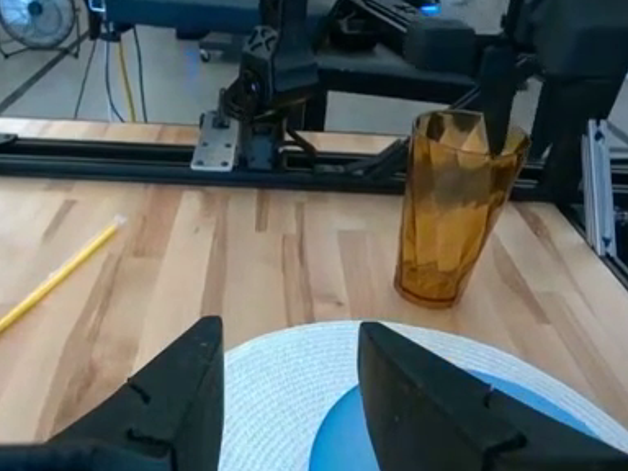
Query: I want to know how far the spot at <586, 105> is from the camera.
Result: 61.9 centimeters
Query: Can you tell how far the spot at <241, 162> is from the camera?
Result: 64.1 centimeters
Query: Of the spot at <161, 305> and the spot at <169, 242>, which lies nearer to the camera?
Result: The spot at <161, 305>
